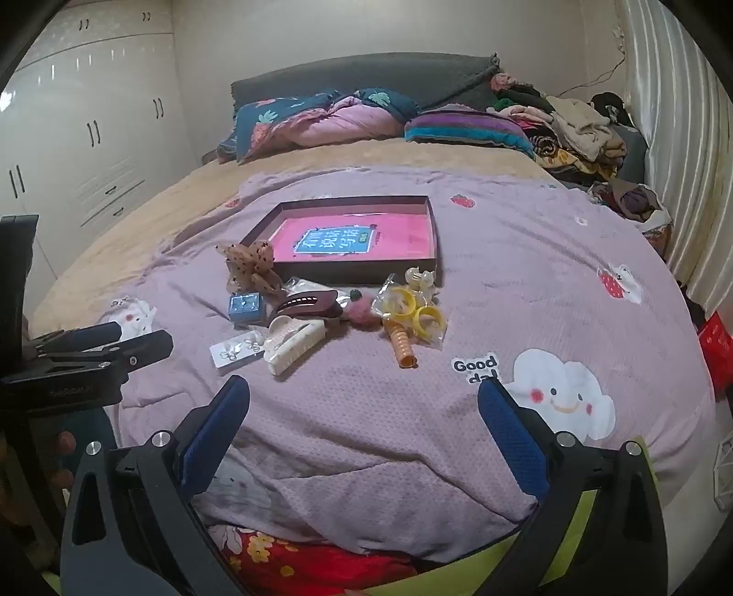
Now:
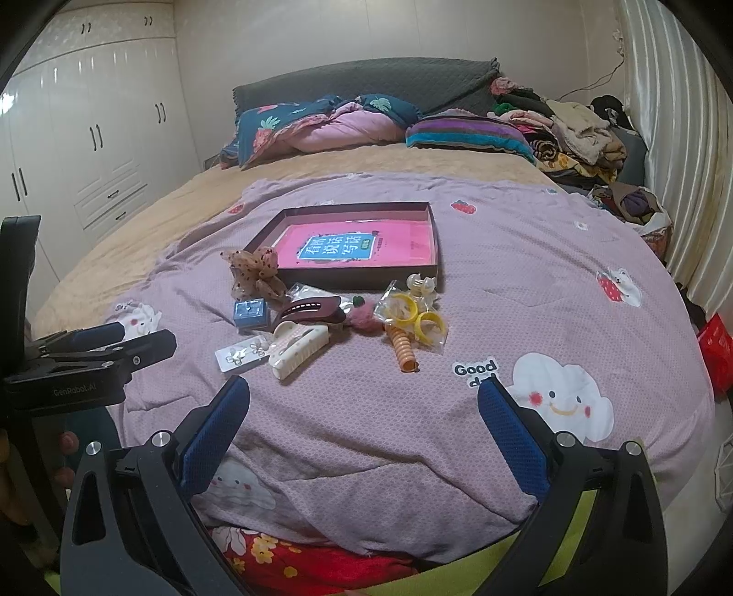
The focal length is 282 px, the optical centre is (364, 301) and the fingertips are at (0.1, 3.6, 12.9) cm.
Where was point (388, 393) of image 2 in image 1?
[386, 389]
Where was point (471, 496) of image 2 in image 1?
[471, 495]
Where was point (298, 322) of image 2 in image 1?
[294, 317]
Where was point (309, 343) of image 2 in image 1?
[305, 338]
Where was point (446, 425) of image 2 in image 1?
[446, 422]
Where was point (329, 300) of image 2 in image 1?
[325, 294]
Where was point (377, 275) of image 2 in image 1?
[375, 268]
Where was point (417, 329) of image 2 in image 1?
[415, 324]
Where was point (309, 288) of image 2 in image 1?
[305, 282]
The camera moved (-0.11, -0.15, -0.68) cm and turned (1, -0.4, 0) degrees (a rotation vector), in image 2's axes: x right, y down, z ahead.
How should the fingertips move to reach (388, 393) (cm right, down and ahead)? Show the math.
In image 1: (386, 389)
Lens distortion: small
Corrected for the turn = (386, 389) rotated by (-1, 0.4, 0) degrees = (388, 394)
Shift in y = 394 − 393 = 1 px, too small to triangulate
Depth by eye ≈ 25.0 cm
Right of the camera ≈ 2.3 cm
Down from the camera ≈ 8.5 cm
Offset = (right, down, depth) − fingertips = (2.3, 8.5, 25.0) − (0.1, 3.6, 12.9) = (2.2, 4.9, 12.1) cm
Between the fingers? no
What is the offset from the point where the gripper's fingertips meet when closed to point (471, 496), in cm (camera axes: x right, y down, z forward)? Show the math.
In image 1: (471, 495)
Lens distortion: too large to triangulate
Depth by eye ≈ 18.4 cm
Right of the camera ≈ 9.1 cm
Down from the camera ≈ 16.6 cm
Offset = (right, down, depth) − fingertips = (9.1, 16.6, 18.4) − (0.1, 3.6, 12.9) = (9.0, 13.0, 5.5) cm
Between the fingers? no
